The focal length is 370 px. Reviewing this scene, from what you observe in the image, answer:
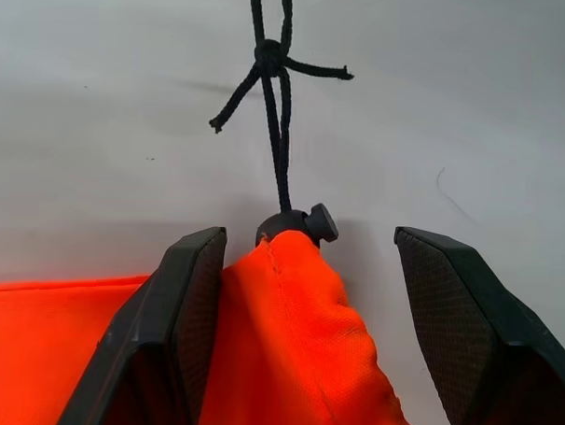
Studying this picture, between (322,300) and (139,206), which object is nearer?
(322,300)

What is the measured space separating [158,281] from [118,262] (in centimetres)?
3.2

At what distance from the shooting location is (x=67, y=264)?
9.5 centimetres

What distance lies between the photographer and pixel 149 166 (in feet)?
0.36

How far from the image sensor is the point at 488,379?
0.06 metres

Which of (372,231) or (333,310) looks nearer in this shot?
(333,310)

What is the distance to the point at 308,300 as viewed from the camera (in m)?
0.08

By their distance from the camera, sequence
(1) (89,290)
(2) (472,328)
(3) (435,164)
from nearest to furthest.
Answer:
(2) (472,328) → (1) (89,290) → (3) (435,164)

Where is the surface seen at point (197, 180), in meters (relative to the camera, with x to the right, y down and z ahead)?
(-0.026, -0.010, 0.112)

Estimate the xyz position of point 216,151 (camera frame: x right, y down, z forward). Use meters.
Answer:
(-0.021, -0.019, 0.116)

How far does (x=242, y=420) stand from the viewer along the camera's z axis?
83 millimetres

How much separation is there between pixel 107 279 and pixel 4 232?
1.21 inches

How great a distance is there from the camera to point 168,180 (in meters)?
0.11

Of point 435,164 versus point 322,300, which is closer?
point 322,300

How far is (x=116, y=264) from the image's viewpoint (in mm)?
98

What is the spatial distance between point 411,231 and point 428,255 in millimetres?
14

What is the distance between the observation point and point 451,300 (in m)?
0.07

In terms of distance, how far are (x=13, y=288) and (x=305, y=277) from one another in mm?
73

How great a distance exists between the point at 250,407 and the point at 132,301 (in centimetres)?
3.7

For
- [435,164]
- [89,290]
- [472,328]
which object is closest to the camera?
[472,328]

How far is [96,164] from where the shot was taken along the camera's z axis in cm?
10.8

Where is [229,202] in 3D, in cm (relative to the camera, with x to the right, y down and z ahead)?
(-1.6, -0.3, 11.2)

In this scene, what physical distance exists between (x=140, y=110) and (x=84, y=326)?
0.07 m
